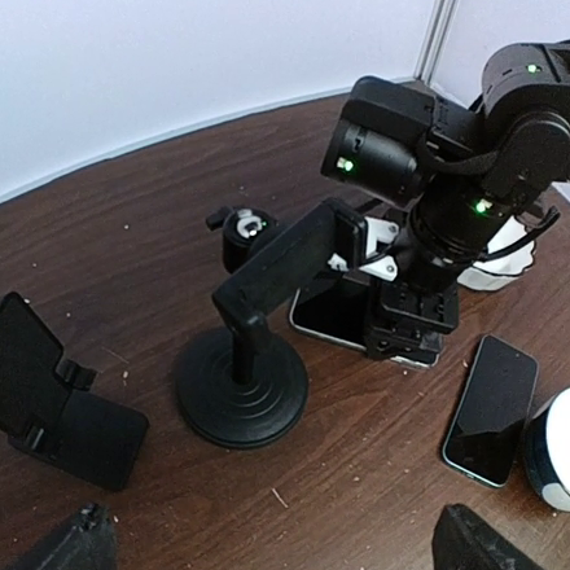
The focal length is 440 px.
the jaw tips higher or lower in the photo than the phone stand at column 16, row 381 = lower
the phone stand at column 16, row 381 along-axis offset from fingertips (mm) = 120
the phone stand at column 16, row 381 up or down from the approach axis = down
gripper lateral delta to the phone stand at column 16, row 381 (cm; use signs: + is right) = -15.0
